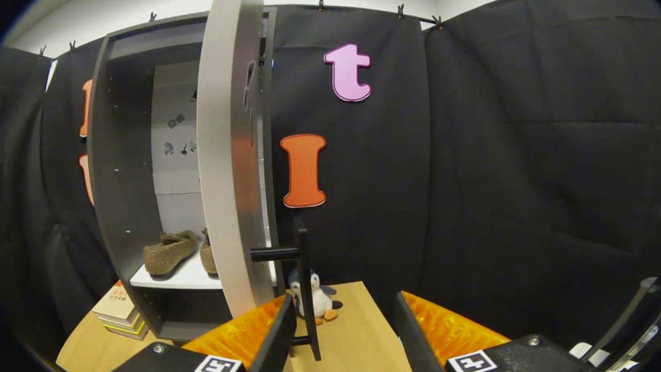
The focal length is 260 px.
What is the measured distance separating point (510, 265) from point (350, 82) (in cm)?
100.4

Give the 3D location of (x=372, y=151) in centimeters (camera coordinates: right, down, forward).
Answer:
(16.7, -15.9, 105.1)

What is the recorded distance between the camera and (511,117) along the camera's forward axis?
708 millimetres

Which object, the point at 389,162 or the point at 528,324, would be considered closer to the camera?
the point at 528,324

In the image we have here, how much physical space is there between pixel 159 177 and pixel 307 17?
2.946ft

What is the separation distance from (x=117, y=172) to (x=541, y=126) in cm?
114.3

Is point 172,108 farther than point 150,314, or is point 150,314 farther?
point 172,108

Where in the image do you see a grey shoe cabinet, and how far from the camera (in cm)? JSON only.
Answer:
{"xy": [128, 154], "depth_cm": 50.2}

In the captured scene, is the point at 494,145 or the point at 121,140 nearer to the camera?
the point at 121,140

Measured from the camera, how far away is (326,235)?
1.075 metres

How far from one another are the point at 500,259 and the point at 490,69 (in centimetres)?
79.4

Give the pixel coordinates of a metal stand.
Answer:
[649,306]

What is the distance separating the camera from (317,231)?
106.6 cm

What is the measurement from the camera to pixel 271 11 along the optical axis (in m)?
0.392

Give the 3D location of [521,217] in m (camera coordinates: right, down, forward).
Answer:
(0.627, 0.117, 0.703)

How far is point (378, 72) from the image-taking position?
100.1 cm

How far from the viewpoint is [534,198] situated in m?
0.655

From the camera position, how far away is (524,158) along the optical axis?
0.684m

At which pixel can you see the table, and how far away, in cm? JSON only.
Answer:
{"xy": [358, 355], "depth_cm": 54.4}

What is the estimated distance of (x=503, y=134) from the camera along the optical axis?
75.5 cm

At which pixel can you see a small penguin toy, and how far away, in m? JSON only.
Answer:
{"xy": [319, 298], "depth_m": 0.739}

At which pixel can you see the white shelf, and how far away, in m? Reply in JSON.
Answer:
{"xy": [180, 277], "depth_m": 0.480}
